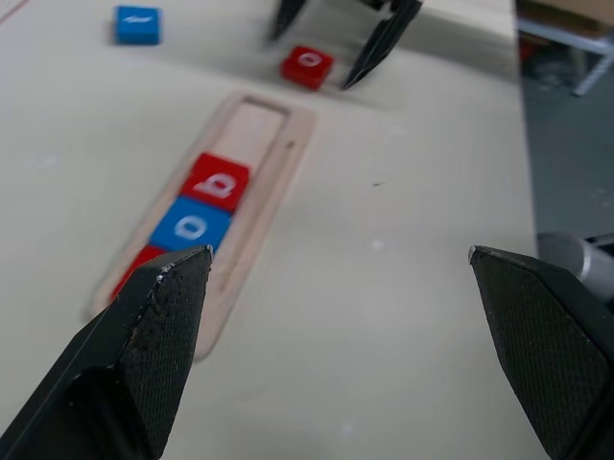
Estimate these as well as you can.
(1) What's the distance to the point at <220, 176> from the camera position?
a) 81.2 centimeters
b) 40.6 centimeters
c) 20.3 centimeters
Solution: c) 20.3 centimeters
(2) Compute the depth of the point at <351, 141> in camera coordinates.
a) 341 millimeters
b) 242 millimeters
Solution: b) 242 millimeters
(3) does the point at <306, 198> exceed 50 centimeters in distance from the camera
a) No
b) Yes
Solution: a) No
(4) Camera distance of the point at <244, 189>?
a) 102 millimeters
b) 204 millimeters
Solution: b) 204 millimeters
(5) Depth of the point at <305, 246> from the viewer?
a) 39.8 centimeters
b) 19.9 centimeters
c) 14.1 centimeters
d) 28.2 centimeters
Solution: b) 19.9 centimeters
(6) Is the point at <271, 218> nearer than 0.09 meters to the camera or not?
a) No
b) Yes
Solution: a) No
